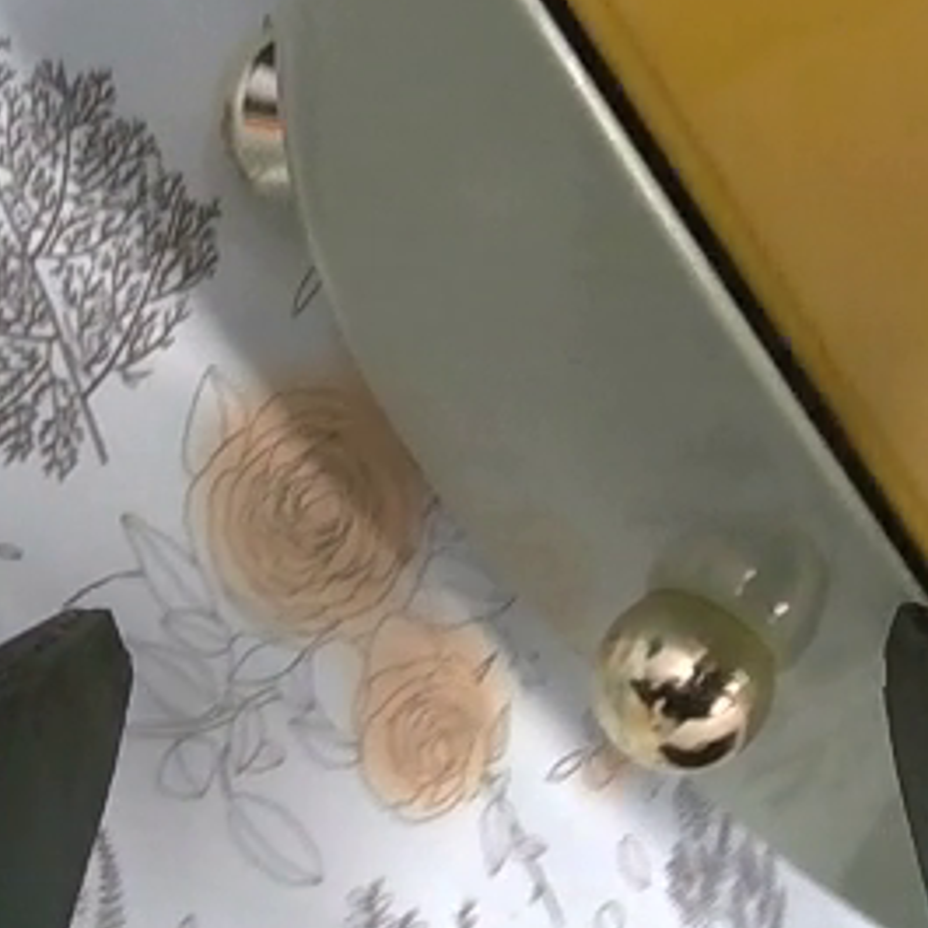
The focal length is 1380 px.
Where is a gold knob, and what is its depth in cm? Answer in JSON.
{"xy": [688, 677], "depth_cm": 16.4}
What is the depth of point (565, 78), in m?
0.125
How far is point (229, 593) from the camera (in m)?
0.203
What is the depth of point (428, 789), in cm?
22.4
